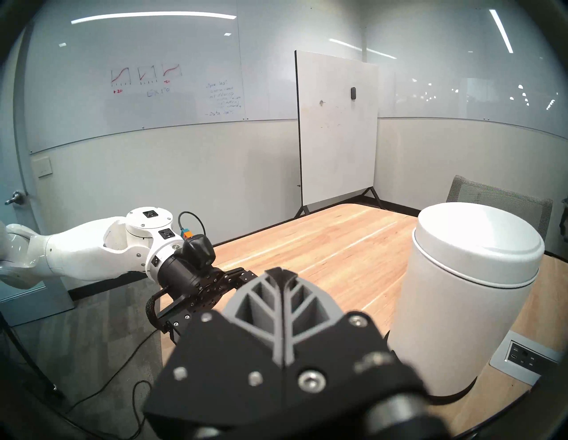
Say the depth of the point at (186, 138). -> Roughly 171.0 centimeters.
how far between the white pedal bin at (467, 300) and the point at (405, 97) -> They're about 287.6 centimeters apart.
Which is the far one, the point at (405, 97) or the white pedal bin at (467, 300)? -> Farther: the point at (405, 97)
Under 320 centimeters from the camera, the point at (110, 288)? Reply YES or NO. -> YES.
